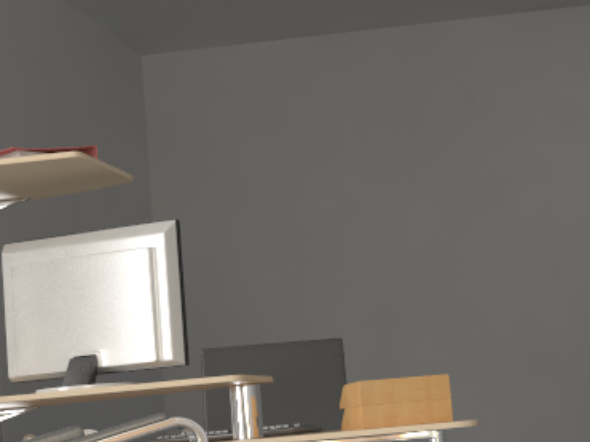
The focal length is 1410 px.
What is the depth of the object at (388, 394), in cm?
359.5
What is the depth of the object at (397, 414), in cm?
359.0
